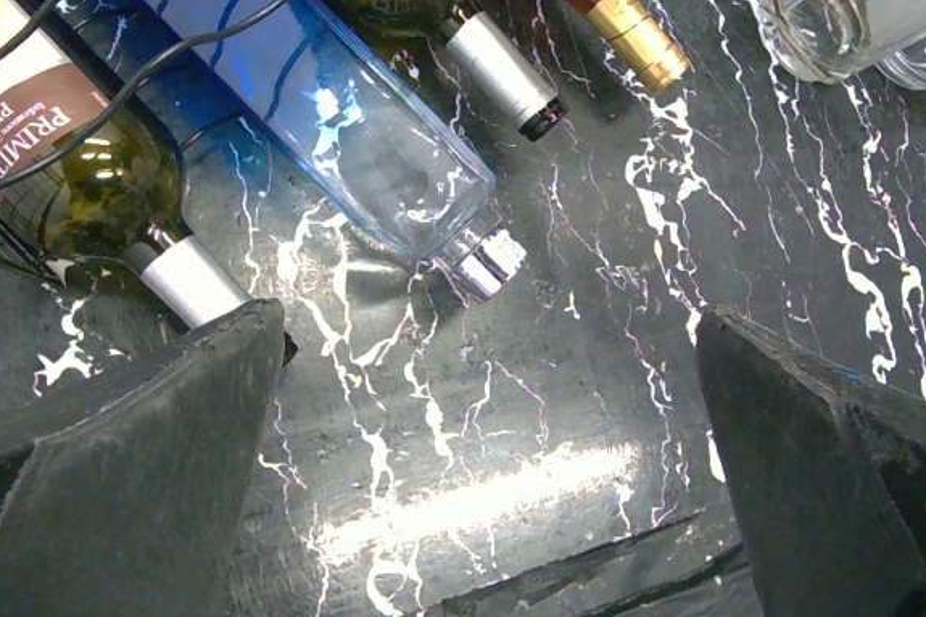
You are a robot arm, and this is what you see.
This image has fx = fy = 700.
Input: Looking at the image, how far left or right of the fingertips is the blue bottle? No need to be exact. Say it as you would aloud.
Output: Left four centimetres.
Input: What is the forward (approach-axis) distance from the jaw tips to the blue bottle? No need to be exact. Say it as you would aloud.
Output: Fourteen centimetres.
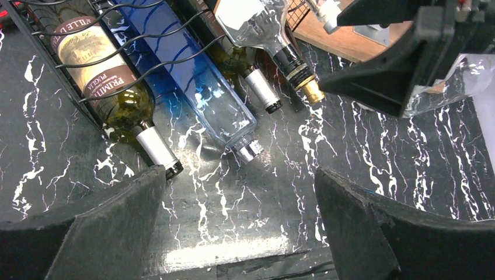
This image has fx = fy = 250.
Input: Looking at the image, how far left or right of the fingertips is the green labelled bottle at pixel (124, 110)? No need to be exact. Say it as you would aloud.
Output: Left fourteen centimetres.
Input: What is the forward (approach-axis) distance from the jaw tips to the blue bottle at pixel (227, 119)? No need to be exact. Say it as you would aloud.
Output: Fifteen centimetres.
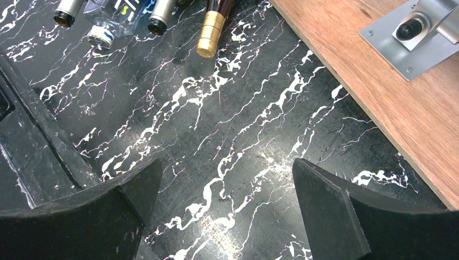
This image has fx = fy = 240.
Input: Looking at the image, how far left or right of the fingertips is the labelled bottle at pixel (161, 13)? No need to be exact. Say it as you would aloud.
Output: Left ten centimetres.
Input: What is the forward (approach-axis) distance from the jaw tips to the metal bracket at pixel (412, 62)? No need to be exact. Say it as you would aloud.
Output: Nineteen centimetres.
